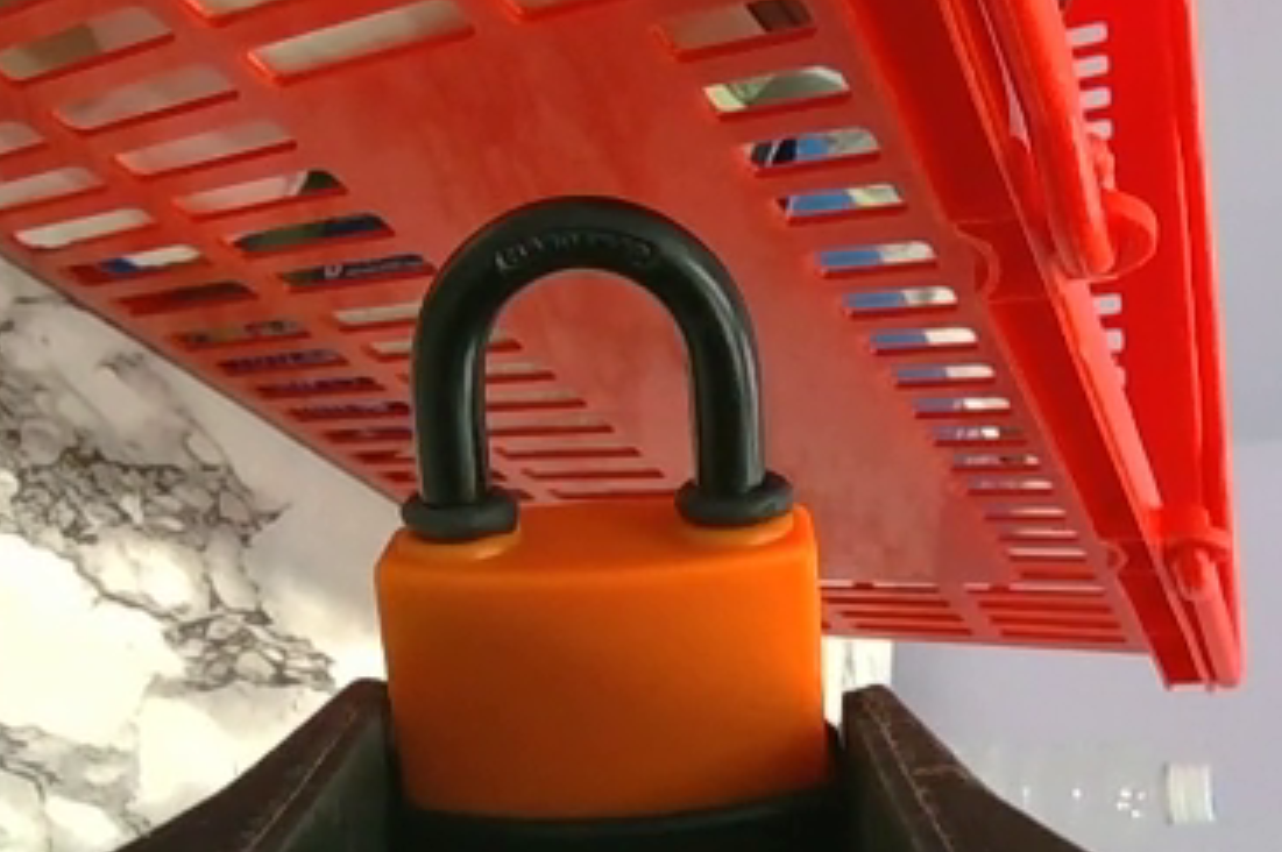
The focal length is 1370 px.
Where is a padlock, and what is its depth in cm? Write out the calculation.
Position in the image: (616, 748)
Edge pixels: (380, 595), (815, 557)
Size in pixels = sqrt((815 - 380)^2 + (595 - 557)^2) = 437 px
Real size ≈ 4.0 cm
Distance from the camera = focal length * real size / size in pixels = 1370 * 4.0 / 437 = 12.5 cm
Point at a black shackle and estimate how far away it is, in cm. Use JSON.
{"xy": [609, 235], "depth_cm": 11.6}
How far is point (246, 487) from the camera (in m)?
0.38
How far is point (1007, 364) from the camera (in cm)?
26.3
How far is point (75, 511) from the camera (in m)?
0.33
